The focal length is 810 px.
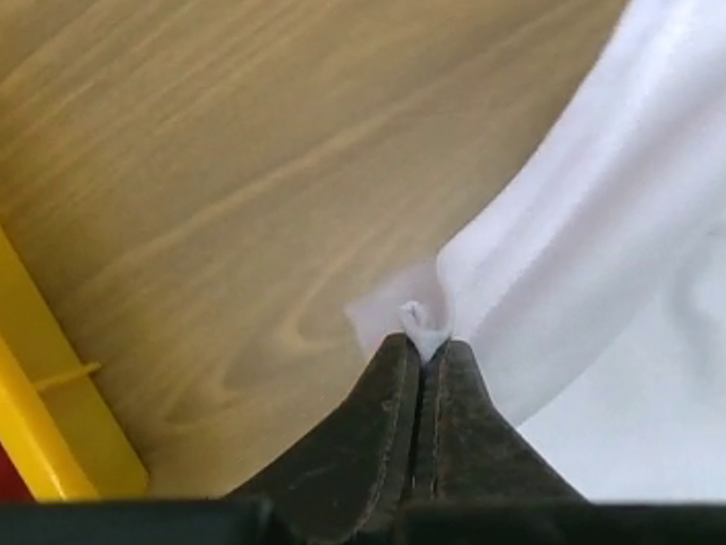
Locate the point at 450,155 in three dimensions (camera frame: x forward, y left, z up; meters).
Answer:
(0.279, -0.031, 0.041)

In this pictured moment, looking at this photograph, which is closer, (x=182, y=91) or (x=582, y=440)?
(x=582, y=440)

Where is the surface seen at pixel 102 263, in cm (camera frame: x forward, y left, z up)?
(31.7, 9.7, 0.4)

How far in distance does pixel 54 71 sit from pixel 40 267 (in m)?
0.07

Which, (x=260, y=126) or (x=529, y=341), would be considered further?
(x=260, y=126)

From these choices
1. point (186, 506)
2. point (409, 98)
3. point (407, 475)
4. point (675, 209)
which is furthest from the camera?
point (409, 98)

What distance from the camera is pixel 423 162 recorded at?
282mm

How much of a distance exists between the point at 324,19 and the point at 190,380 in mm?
141

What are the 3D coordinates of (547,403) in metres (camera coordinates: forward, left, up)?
(0.274, -0.064, -0.045)

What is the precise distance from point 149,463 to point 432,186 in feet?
0.50

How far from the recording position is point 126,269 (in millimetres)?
315

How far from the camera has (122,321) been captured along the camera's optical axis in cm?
31.7

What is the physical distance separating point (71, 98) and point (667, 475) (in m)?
0.26

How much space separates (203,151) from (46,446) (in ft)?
0.37

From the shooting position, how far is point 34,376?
28.5 centimetres

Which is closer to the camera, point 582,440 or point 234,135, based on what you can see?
point 582,440

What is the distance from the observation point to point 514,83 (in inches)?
10.68

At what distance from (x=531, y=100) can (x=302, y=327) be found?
11.5 cm

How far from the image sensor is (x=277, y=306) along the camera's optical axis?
0.985ft

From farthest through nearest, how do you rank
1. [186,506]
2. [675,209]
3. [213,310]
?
[213,310] → [675,209] → [186,506]

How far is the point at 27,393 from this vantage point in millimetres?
265

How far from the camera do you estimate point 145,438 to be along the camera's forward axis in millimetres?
318

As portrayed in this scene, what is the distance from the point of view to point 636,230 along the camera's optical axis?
0.839 feet
